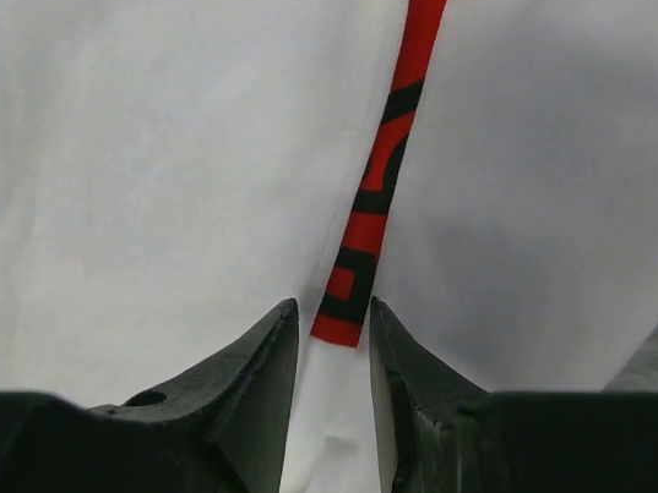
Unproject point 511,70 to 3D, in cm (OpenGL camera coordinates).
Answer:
(5.2, 5.0, -13.6)

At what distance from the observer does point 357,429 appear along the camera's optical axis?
0.622 ft

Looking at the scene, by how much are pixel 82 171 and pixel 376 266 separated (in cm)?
9.9

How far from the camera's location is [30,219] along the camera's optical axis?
0.162 m

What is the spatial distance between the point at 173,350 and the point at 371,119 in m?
0.110

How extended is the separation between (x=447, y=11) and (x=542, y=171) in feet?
0.185

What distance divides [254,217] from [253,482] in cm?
9.1

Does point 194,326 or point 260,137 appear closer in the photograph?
point 260,137

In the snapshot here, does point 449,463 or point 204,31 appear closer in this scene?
point 449,463

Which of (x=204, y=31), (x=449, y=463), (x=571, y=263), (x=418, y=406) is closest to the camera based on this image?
(x=449, y=463)

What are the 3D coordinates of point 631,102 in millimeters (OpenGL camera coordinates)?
(89, 43, -138)

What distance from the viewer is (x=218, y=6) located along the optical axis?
0.132 meters

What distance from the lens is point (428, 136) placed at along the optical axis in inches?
5.73

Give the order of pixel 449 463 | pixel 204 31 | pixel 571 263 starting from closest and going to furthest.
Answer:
pixel 449 463 < pixel 204 31 < pixel 571 263

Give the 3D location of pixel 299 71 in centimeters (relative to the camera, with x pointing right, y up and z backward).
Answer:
(-0.8, 5.0, -13.8)

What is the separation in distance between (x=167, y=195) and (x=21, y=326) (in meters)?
0.078

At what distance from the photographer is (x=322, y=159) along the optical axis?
146mm

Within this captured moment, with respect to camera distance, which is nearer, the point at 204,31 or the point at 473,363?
the point at 204,31

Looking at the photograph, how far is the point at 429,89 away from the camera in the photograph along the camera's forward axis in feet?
0.457

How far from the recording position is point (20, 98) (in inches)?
5.77

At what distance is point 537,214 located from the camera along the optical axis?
15.4 centimetres

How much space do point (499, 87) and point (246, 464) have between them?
11.9 centimetres

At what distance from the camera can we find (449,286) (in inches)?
6.39
